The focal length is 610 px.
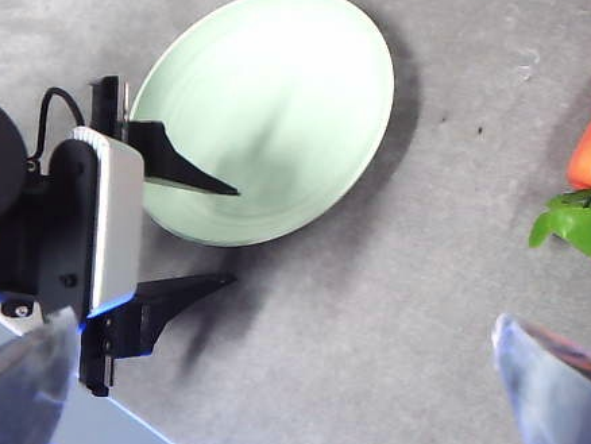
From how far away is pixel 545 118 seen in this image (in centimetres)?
36.6

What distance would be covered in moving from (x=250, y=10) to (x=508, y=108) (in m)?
0.204

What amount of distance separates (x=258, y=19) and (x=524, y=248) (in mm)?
257

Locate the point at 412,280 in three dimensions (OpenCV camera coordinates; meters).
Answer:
(0.069, 0.034, 0.358)

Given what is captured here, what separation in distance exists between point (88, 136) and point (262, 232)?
165 millimetres

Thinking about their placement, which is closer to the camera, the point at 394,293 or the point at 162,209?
the point at 394,293

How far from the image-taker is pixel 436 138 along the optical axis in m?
0.387

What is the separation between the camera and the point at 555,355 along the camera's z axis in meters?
0.090

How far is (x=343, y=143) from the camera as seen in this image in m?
0.410

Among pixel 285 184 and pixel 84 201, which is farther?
pixel 285 184

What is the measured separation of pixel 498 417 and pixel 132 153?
0.735ft

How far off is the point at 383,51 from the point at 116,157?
21.7 cm

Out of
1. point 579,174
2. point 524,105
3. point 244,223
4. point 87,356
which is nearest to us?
point 87,356

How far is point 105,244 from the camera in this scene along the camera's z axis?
240mm

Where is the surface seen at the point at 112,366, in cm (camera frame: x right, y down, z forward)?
(-9.2, 7.2, 30.6)

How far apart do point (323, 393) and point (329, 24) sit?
25.4 cm

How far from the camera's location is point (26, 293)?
10.43 inches

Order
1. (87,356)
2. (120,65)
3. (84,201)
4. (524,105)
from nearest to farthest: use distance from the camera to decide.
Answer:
(84,201), (87,356), (524,105), (120,65)

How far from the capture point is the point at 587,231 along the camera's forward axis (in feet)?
0.961

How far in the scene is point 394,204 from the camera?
1.249 feet

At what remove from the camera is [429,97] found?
400mm

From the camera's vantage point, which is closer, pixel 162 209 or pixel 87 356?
pixel 87 356

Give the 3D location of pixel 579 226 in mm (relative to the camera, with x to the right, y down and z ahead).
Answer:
(136, 2, 294)
